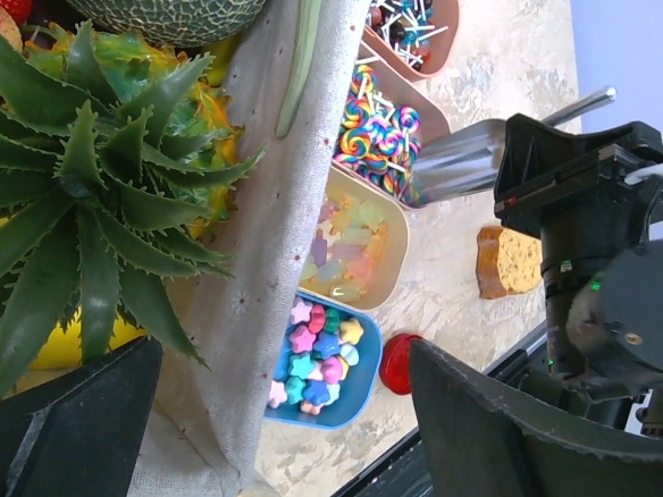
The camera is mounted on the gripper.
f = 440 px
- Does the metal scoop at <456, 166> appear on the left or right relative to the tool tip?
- Right.
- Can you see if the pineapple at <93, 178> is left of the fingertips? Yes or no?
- Yes.
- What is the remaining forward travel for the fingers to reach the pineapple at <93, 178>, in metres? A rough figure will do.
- 0.01 metres.
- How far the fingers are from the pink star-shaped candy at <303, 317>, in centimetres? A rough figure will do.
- 21 centimetres.
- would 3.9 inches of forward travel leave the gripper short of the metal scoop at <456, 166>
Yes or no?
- Yes.
